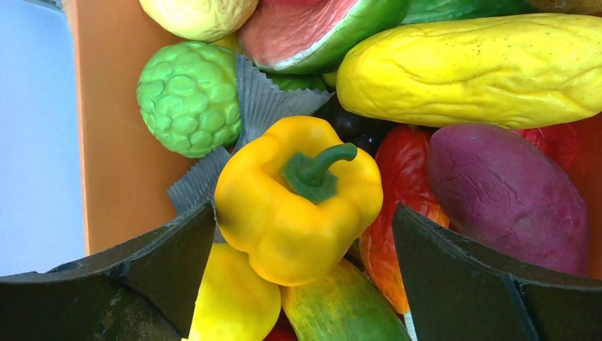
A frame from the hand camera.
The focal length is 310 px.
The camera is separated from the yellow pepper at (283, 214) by 12.7 centimetres.
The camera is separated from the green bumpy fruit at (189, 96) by 17.1 centimetres.
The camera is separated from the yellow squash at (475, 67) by 11.8 centimetres.
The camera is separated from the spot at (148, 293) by 8.4 centimetres.
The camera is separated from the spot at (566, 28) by 10.6 centimetres.
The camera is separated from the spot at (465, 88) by 12.4 centimetres.
